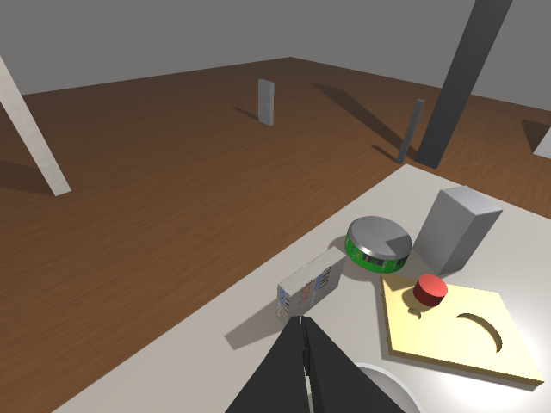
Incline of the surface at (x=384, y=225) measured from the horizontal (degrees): 0°
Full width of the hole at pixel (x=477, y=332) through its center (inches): 1.7 inches
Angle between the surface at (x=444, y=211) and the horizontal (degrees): 90°
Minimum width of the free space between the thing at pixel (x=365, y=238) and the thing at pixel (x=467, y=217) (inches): 0.6 inches
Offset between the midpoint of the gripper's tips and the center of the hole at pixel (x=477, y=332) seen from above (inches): 8.5 inches
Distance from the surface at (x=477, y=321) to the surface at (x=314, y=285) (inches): 7.6 inches
